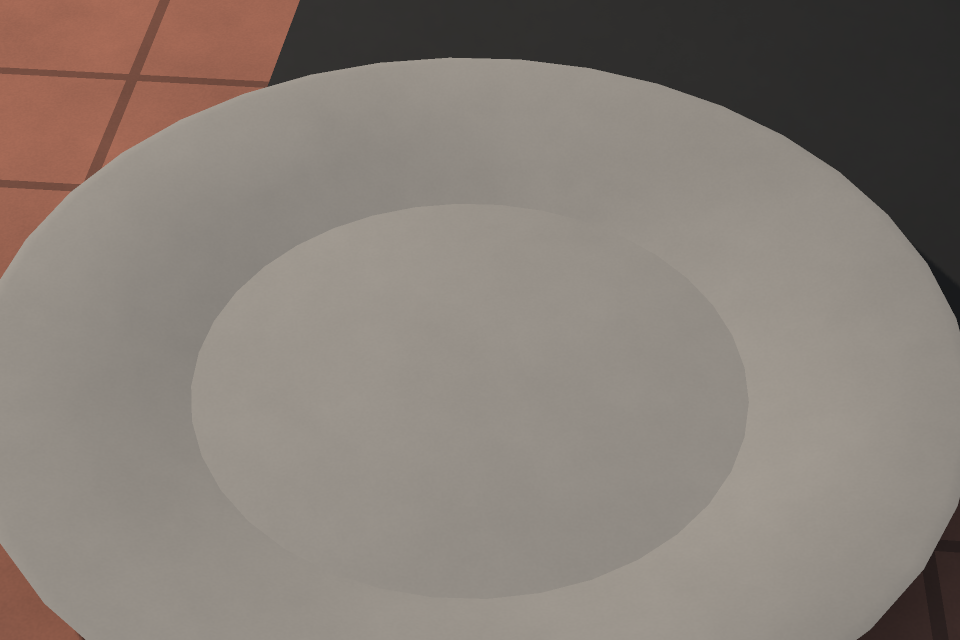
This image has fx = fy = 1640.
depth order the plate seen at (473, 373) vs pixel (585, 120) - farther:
Pixel (585, 120).
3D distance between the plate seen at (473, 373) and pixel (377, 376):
2.4 cm.
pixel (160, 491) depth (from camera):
38.2 cm.
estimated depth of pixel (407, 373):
41.8 cm.
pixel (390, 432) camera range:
40.3 cm.
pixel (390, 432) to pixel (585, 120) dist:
12.8 cm.
